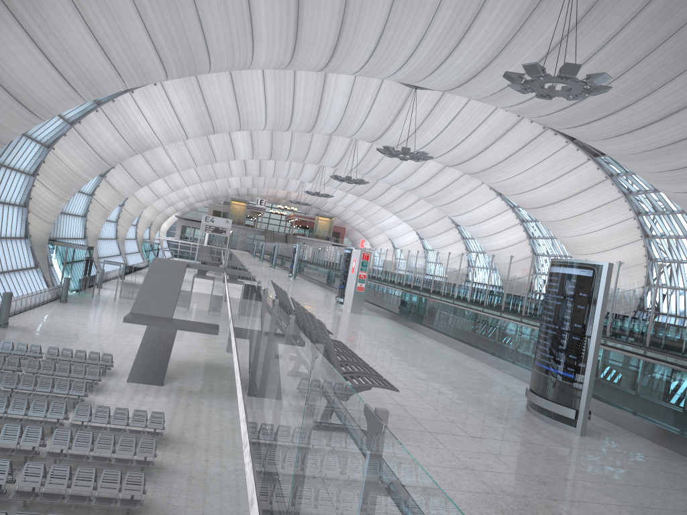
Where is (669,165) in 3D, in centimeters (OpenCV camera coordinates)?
(1866, -524, 3402)

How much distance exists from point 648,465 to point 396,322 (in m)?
10.6

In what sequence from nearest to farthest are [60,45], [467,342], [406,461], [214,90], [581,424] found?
[406,461]
[581,424]
[467,342]
[60,45]
[214,90]

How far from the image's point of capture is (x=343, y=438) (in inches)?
69.8

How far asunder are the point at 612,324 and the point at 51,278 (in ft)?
151

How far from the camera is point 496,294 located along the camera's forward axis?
14439 millimetres

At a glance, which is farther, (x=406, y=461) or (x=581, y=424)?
(x=581, y=424)

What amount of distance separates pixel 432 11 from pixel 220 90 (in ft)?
65.3

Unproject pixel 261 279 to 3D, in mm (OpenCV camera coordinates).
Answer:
(-3596, 983, 26031)

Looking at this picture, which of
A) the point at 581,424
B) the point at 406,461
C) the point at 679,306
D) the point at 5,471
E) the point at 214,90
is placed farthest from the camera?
the point at 214,90

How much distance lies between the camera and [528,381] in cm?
940

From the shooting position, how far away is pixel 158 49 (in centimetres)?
2626

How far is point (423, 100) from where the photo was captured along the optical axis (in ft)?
141

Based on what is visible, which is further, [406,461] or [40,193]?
[40,193]

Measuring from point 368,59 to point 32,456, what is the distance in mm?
22857

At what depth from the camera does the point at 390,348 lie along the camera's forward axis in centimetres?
1079

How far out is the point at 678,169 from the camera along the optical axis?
111 feet

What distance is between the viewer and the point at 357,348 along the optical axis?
10107mm

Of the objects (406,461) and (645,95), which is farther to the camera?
(645,95)

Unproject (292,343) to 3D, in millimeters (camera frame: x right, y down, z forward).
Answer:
(-268, 451, 3112)

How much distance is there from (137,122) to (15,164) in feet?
28.1

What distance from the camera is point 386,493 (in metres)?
1.33

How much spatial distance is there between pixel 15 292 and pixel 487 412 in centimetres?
3841
